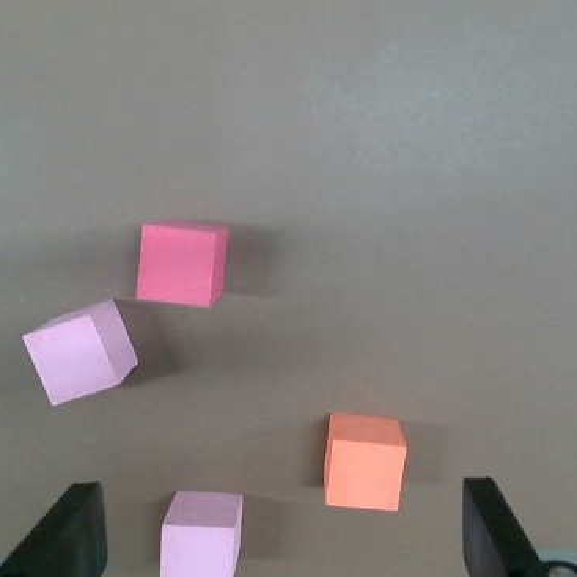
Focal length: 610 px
The distance from the fingertips to the purple block at (202, 527) is 40 cm.
Measured along the approach axis, the fingertips are short of the orange block at (365, 445) by 33 cm.
The approach depth from the fingertips to the pink cube at (82, 354) is about 32 cm.
Compared with the jaws, the pink cube at (82, 354) is off to the left.
